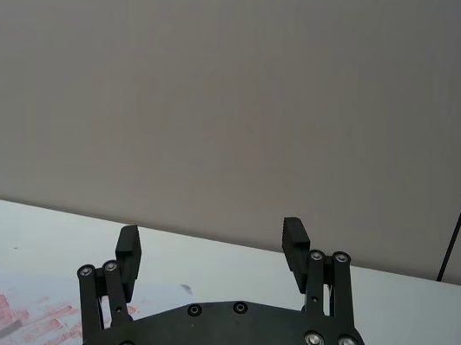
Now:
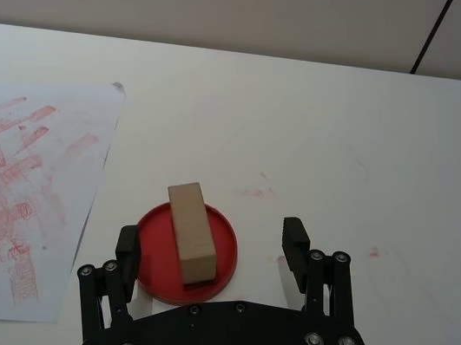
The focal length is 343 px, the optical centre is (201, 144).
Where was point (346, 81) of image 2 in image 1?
[380, 288]
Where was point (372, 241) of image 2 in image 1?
out of view
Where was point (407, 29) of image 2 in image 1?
[426, 246]
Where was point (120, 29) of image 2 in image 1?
[181, 225]
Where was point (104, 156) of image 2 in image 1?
out of view
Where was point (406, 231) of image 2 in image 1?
out of view
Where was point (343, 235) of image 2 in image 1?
out of view
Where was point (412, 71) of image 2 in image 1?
[438, 279]
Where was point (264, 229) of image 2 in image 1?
out of view
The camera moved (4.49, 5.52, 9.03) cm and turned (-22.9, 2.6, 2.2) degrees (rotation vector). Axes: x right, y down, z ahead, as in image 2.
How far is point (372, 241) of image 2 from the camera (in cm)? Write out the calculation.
Match in image 1: out of view, so can't triangulate
Depth by eye ≈ 21.7 cm
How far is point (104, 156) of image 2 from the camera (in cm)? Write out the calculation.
Match in image 1: out of view, so can't triangulate
Depth by eye ≈ 26.5 cm
